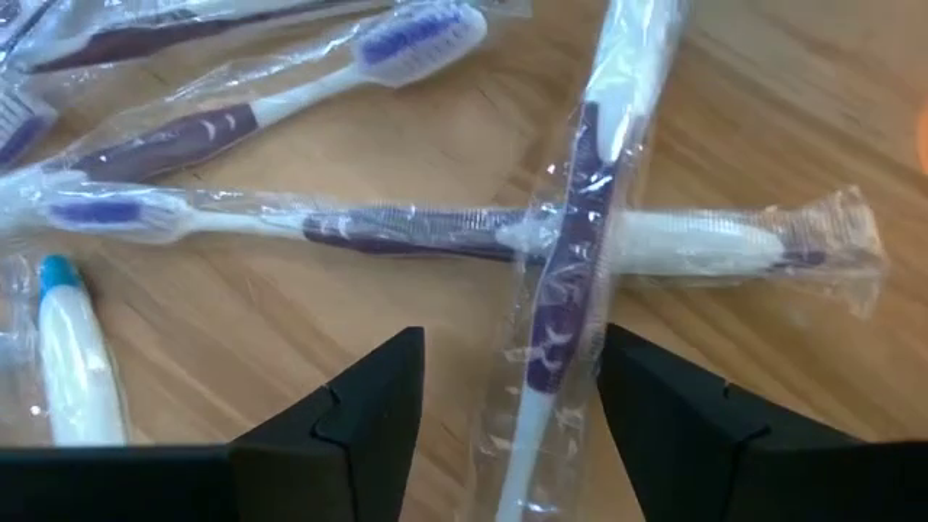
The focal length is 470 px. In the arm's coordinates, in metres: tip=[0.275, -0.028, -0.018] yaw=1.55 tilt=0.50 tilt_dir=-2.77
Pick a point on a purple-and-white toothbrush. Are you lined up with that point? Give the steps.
Purple-and-white toothbrush: at (558, 326)
Spot straight below the gripper: (518, 341)
Error right in the picture ~ 0.009 m
Error up in the picture ~ 0.004 m
Picture right, in the arm's axes = (cos(yaw), sin(yaw)) = (cos(1.55), sin(1.55)) = (0.021, 1.000)
Picture up, in the arm's axes = (-sin(yaw), cos(yaw)) = (-1.000, 0.021)
Move = error right * picture right + error up * picture up = 0.009 * (0.021, 1.000) + 0.004 * (-1.000, 0.021) = (-0.004, 0.009) m
Goal = tip + move = (0.275, -0.028) + (-0.004, 0.009) = (0.271, -0.019) m
Distance to move = sqrt((-0.004)**2 + 0.009**2) = 0.010 m
Lined up (within 0.02 m)? 0.010 < 0.02, so yes
